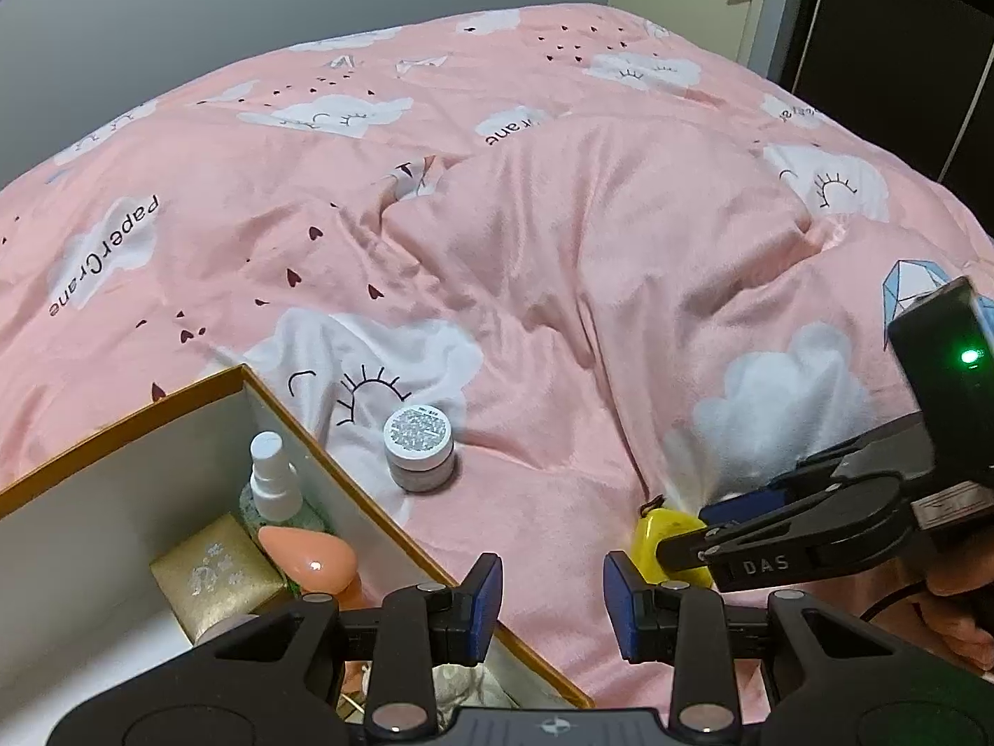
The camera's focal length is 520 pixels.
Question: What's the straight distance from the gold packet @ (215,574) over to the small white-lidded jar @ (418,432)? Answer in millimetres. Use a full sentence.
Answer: The vector from the gold packet @ (215,574) to the small white-lidded jar @ (418,432) has a length of 137 mm.

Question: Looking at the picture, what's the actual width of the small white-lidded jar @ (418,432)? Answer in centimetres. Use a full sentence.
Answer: The real-world width of the small white-lidded jar @ (418,432) is close to 3.9 cm.

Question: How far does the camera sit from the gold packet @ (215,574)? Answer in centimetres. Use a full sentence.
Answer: From the viewpoint of this photo, the gold packet @ (215,574) is 20.9 cm away.

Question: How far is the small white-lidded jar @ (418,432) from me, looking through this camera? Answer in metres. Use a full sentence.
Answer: The z-distance from the camera to the small white-lidded jar @ (418,432) is 0.287 m.

